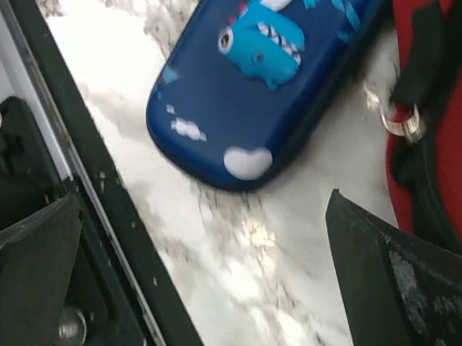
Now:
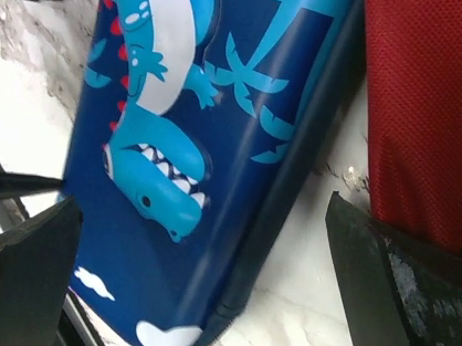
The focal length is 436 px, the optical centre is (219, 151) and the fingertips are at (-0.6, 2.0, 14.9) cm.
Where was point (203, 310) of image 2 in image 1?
[278, 142]
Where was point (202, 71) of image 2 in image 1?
out of view
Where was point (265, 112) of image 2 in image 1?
[350, 10]
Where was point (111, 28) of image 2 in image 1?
out of view
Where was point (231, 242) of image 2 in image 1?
[309, 92]
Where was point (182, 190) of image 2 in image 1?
[287, 53]
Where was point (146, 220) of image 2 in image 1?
[248, 78]
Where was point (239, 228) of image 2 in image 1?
[317, 82]
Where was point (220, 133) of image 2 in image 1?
[316, 22]
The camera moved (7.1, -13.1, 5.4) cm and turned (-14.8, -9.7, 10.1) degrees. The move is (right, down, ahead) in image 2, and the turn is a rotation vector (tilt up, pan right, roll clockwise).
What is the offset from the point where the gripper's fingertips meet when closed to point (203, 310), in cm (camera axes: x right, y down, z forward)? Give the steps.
Match in image 1: (278, 142)
Lens distortion: small
Corrected for the turn = (278, 142) rotated by (14.8, 9.7, -10.1) degrees = (347, 6)
Shift in y = 6 - 310 = -304 px
Pixels from centre = 6 - 151 = -145 px
Depth = (focal length * move down - pixels from centre * move ahead) / shift = (436 * (-13.1) - (-145) * 5.4) / (-304) = (-5711.6 - (-783)) / (-304) = -4928.6 / (-304) = 16.2 cm
Right of the camera = (x - centre x) * depth / focal length = (203 - 219) * 16.2 / 436 = -0.6 cm
Down from the camera = (y - centre y) * depth / focal length = (310 - 151) * 16.2 / 436 = 5.9 cm
Offset = (right, down, depth) - fingertips = (-0.6, 5.9, 16.2) - (-0.6, 2.0, 14.9) = (0.0, 3.9, 1.3) cm
Would the fingertips close on that exact spot? no
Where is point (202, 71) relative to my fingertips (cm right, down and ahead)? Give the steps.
Match in image 1: out of view, so can't triangulate
Depth: about 14.0 cm
Right of the camera = (x - centre x) * depth / focal length = (202 - 219) * 14.0 / 436 = -0.5 cm
Down from the camera = (y - centre y) * depth / focal length = (71 - 151) * 14.0 / 436 = -2.6 cm
Offset = (right, down, depth) - fingertips = (-0.5, -2.6, 14.0) - (-0.6, 2.0, 14.9) = (0.1, -4.6, -0.9) cm
Would the fingertips close on that exact spot? no
